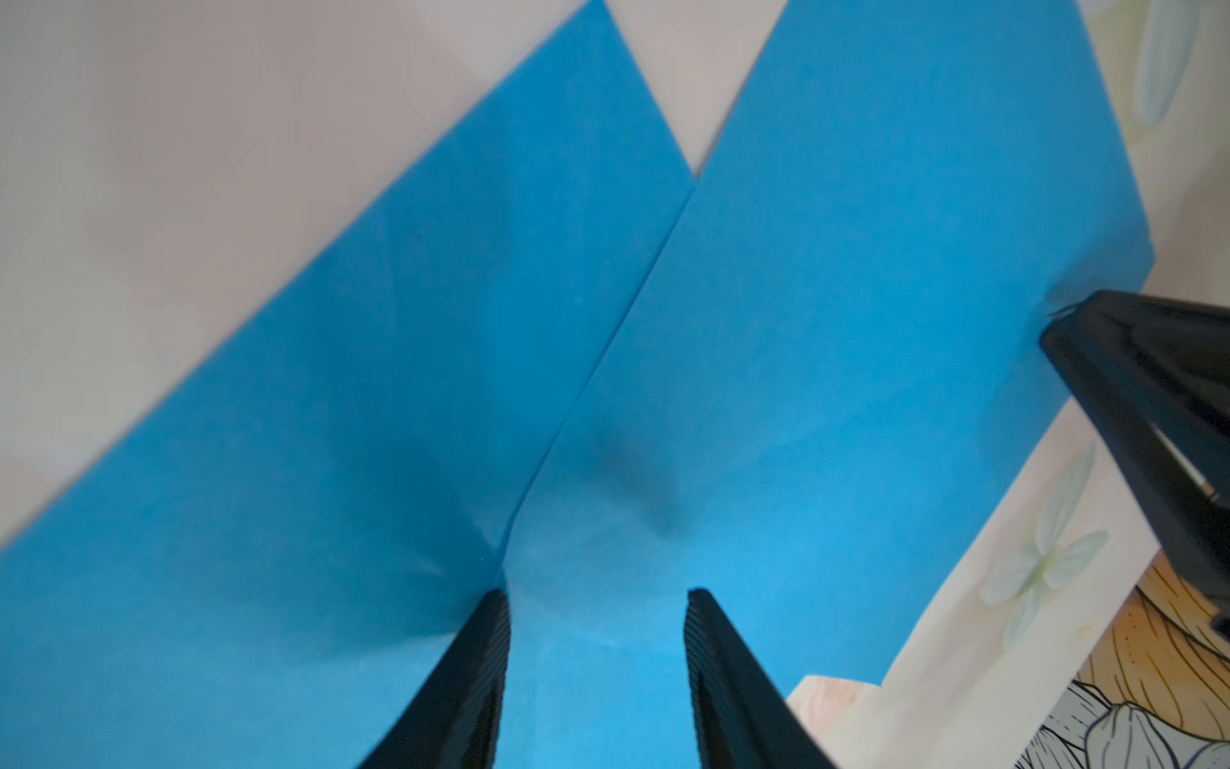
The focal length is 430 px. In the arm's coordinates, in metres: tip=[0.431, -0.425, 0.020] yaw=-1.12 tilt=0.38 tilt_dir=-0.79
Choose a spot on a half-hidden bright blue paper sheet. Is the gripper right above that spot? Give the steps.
Half-hidden bright blue paper sheet: at (237, 594)
Spot straight below the gripper: (590, 585)
Error right in the picture ≈ -0.064 m
Error up in the picture ≈ 0.022 m (as if seen from straight overhead; perspective puts the point's pixel below the landing spot)
Picture right, in the arm's axes = (cos(yaw), sin(yaw)) = (cos(-1.12), sin(-1.12)) = (0.436, -0.900)
Picture up, in the arm's axes = (-sin(yaw), cos(yaw)) = (0.900, 0.436)
Move = error right × picture right + error up × picture up = -0.064 × (0.436, -0.900) + 0.022 × (0.900, 0.436) = (-0.008, 0.067) m
Goal = tip + move = (0.431, -0.425) + (-0.008, 0.067) = (0.423, -0.358) m
Distance to move = √((-0.008)² + 0.067²) = 0.067 m
Lined up (within 0.02 m)? 0.067 ≥ 0.02, so no
